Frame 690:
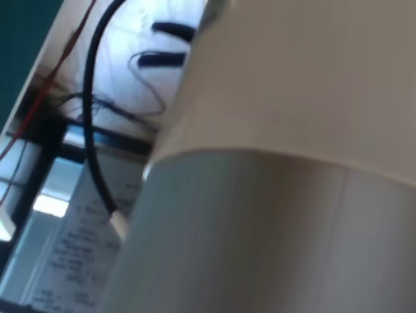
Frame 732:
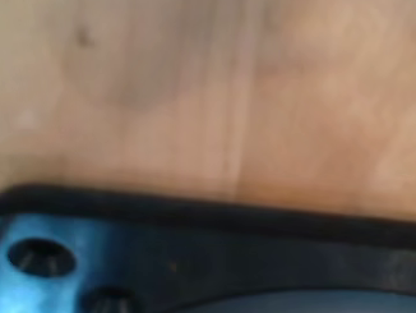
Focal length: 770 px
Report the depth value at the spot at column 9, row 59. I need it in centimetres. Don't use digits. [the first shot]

Seventy-seven centimetres.

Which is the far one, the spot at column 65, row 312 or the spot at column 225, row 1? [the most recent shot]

The spot at column 65, row 312.

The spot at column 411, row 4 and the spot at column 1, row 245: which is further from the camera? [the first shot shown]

The spot at column 1, row 245.

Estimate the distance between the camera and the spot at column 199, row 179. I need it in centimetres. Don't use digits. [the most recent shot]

Thirteen centimetres.

